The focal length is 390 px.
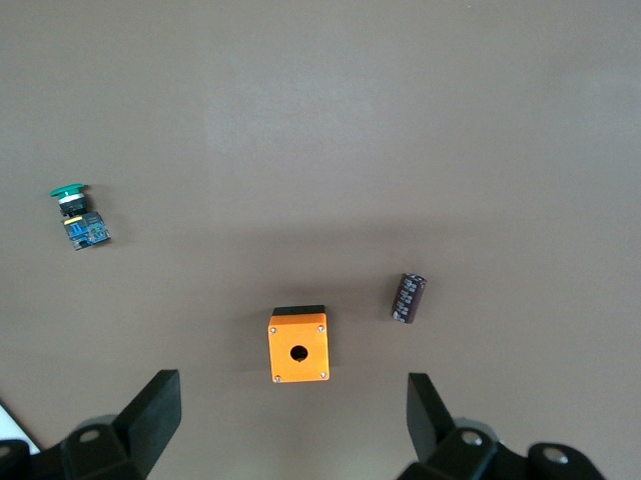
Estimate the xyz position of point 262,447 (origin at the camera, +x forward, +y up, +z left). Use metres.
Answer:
(0.584, -0.313, 0.091)

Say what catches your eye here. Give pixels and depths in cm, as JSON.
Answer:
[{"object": "small black cylinder", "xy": [409, 299], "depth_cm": 50.9}]

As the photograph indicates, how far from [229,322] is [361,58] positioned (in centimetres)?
38.7

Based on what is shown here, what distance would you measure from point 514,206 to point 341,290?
25.8 cm

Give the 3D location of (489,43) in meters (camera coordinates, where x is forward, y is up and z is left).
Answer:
(0.472, 0.244, -0.204)

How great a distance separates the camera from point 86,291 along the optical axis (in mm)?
528

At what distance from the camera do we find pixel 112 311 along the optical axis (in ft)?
1.754

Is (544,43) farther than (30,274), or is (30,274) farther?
(30,274)

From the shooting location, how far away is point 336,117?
0.487 m

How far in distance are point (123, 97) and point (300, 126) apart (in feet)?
0.730

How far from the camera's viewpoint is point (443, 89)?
18.99 inches

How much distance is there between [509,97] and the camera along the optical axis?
1.593 ft

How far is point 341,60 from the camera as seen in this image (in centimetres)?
47.3

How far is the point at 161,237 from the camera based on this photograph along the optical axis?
1.688ft

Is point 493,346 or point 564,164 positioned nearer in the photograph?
point 564,164

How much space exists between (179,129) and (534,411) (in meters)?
0.645

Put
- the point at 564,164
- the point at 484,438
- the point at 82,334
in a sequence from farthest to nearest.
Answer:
the point at 82,334, the point at 564,164, the point at 484,438

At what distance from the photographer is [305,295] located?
53.5 centimetres
